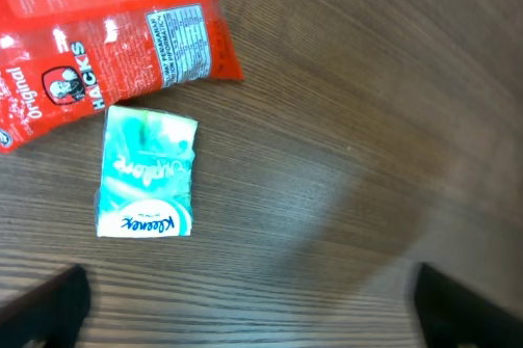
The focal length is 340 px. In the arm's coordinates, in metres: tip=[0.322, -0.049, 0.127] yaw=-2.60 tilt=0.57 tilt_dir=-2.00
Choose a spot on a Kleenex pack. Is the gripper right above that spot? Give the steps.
Kleenex pack: at (148, 171)
Going straight down, the gripper lands at: (158, 195)
Gap right in the picture ≈ -0.005 m
Gap up in the picture ≈ 0.015 m
Picture right, in the arm's axes = (cos(yaw), sin(yaw)) = (cos(-2.60), sin(-2.60)) = (-0.857, -0.516)
Picture up, in the arm's axes = (-sin(yaw), cos(yaw)) = (0.516, -0.857)
Move = gap right × picture right + gap up × picture up = -0.005 × (-0.857, -0.516) + 0.015 × (0.516, -0.857) = (0.012, -0.010) m
Goal = tip + move = (0.322, -0.049) + (0.012, -0.010) = (0.334, -0.059) m
Distance to move = √(0.012² + (-0.010)²) = 0.016 m
Lined up (within 0.02 m)? 0.016 < 0.02, so yes
